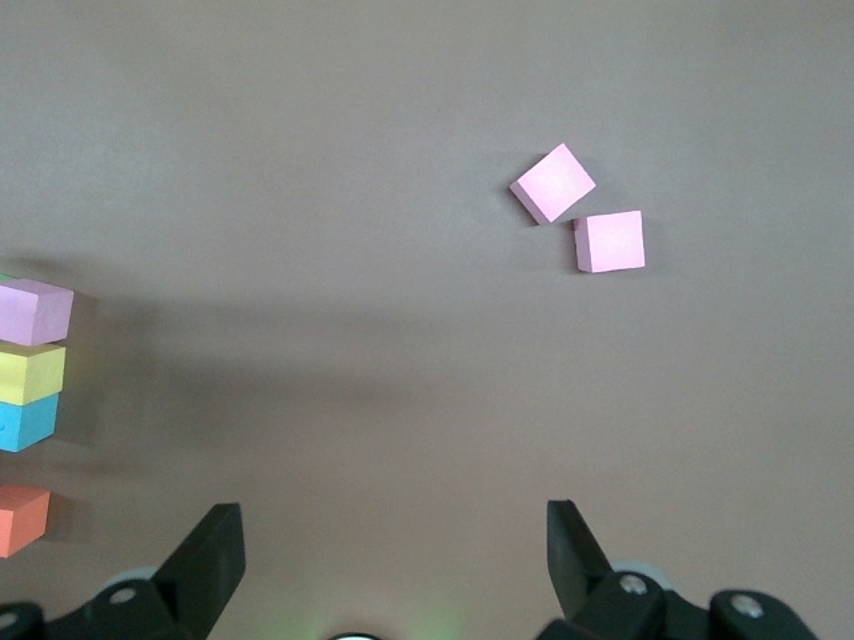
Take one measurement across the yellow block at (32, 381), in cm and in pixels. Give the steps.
Physical size: about 6.4 cm
Endpoints: (32, 347), (32, 400)
Size in pixels = 400 - 347 = 53 px
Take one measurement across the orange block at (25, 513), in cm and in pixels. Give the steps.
Physical size: about 7.2 cm
Endpoints: (25, 487), (25, 546)
Size in pixels = 546 - 487 = 59 px
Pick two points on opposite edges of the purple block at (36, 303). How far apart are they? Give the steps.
Physical size: about 7.5 cm
Endpoints: (36, 282), (36, 344)
Size in pixels = 344 - 282 = 62 px
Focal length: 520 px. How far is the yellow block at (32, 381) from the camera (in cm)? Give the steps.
Depth = focal length * physical size / size in pixels = 520 * 6.4 / 53 = 62.8 cm
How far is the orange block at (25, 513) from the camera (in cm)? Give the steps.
Depth = focal length * physical size / size in pixels = 520 * 7.2 / 59 = 63.5 cm
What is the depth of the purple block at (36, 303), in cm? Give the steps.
Depth = focal length * physical size / size in pixels = 520 * 7.5 / 62 = 62.9 cm
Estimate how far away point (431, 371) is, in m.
0.65
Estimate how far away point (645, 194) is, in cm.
60.9
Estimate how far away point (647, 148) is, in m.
0.60
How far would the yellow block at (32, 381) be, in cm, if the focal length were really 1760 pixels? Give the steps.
Depth = focal length * physical size / size in pixels = 1760 * 6.4 / 53 = 212.5 cm
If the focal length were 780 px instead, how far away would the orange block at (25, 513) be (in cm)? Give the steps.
Depth = focal length * physical size / size in pixels = 780 * 7.2 / 59 = 95.2 cm
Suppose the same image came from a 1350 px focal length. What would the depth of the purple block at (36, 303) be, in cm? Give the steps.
Depth = focal length * physical size / size in pixels = 1350 * 7.5 / 62 = 163.3 cm
